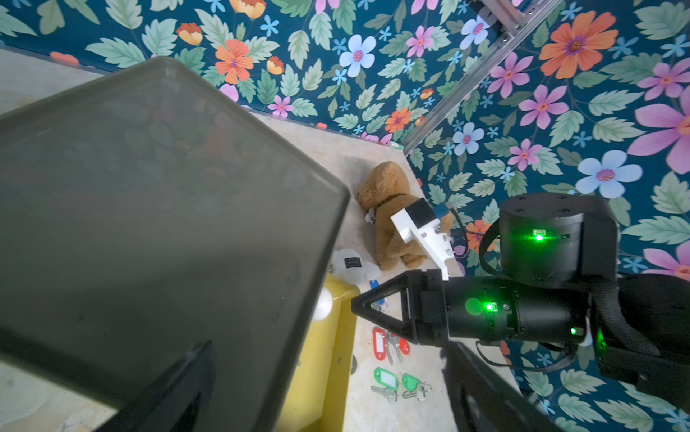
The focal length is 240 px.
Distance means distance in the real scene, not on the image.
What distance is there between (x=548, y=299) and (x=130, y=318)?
28.8 centimetres

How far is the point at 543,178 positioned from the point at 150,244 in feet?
2.48

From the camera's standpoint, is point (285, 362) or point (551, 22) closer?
point (285, 362)

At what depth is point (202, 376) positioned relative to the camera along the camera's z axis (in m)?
0.08

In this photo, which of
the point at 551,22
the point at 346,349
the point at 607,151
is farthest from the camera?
the point at 551,22

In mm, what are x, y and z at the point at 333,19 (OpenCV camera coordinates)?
(0, -370, 479)

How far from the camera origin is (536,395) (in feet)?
1.94

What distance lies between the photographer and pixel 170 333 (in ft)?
0.41

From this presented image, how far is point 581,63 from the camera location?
20.44 inches

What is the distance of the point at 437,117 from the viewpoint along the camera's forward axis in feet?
2.53

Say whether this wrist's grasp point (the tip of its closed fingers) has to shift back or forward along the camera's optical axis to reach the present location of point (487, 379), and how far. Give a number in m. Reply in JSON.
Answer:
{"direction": "back", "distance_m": 0.019}

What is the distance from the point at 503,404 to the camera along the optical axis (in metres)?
0.07

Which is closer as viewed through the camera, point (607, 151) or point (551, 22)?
point (607, 151)

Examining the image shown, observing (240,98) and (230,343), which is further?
(240,98)

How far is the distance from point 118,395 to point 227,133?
0.563 ft

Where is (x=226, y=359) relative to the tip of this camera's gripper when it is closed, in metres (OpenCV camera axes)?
(-0.059, 0.022, 0.036)

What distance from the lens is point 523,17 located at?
1.842 ft

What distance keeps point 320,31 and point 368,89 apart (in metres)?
0.19

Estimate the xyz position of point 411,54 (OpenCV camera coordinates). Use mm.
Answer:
(192, -376, 591)

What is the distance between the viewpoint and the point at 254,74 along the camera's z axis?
51.7cm

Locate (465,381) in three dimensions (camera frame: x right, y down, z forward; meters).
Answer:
(0.046, 0.053, 0.083)

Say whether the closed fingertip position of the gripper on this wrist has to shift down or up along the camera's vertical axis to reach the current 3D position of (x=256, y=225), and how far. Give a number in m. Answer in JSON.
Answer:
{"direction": "up", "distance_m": 0.045}

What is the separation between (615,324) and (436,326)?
117 millimetres

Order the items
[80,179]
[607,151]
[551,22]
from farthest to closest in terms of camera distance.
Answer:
1. [551,22]
2. [607,151]
3. [80,179]

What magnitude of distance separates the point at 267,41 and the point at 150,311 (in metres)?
0.51

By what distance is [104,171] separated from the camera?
145 mm

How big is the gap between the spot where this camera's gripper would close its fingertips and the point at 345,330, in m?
0.30
